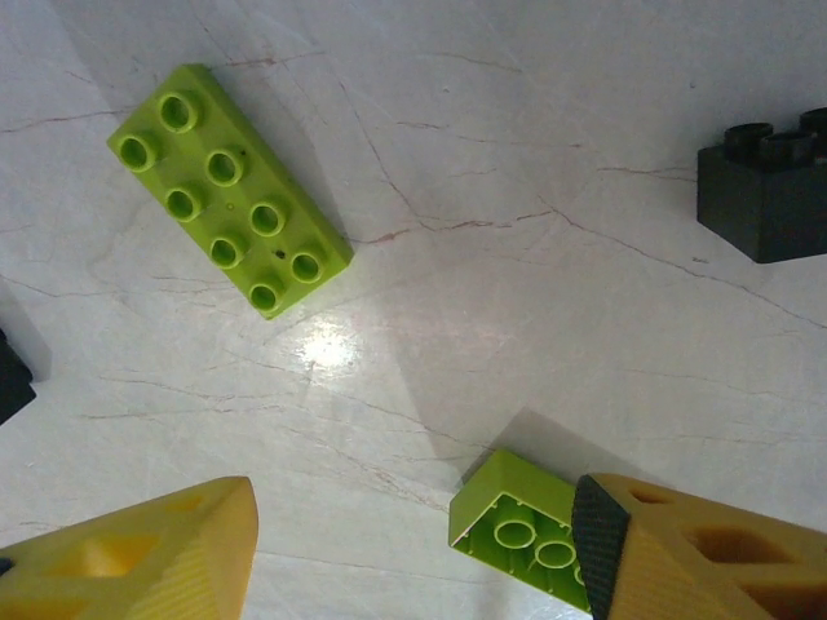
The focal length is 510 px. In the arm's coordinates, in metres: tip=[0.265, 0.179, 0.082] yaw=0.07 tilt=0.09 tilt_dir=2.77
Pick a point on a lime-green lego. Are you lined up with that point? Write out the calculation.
Lime-green lego: at (188, 142)
Going straight down, the gripper lands at: (432, 333)
Offset right in the image ~ -0.061 m
Offset up in the image ~ 0.058 m
Image right, in the arm's axes = (cos(yaw), sin(yaw)) = (cos(0.07), sin(0.07)) = (0.998, 0.070)
Image up, in the arm's axes = (-sin(yaw), cos(yaw)) = (-0.070, 0.998)
Move = offset right * image right + offset up * image up = -0.061 * (0.998, 0.070) + 0.058 * (-0.070, 0.998) = (-0.065, 0.054) m
New position = tip + move = (0.265, 0.179) + (-0.065, 0.054) = (0.200, 0.233) m
Distance to move = sqrt((-0.065)**2 + 0.054**2) = 0.085 m
Lined up (within 0.02 m)? 0.085 >= 0.02, so no
